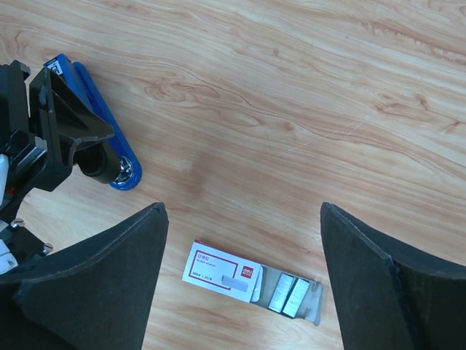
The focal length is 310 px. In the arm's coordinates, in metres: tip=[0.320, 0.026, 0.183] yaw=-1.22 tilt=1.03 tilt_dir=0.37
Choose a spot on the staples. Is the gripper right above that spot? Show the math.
Staples: pixel (223, 271)
Going straight down, the gripper lands at: (244, 217)
Error right in the image ≈ -0.020 m
Error up in the image ≈ -0.051 m
Image right, in the arm's axes = (cos(yaw), sin(yaw)) = (cos(-1.22), sin(-1.22)) = (0.344, -0.939)
Image up, in the arm's axes = (-sin(yaw), cos(yaw)) = (0.939, 0.344)
Move = error right × image right + error up × image up = -0.020 × (0.344, -0.939) + (-0.051) × (0.939, 0.344) = (-0.055, 0.001) m
Target = tip + move = (0.320, 0.026) + (-0.055, 0.001) = (0.265, 0.027) m
Distance to move = √((-0.055)² + 0.001²) = 0.055 m
Lined up (within 0.02 m)? 0.055 ≥ 0.02, so no
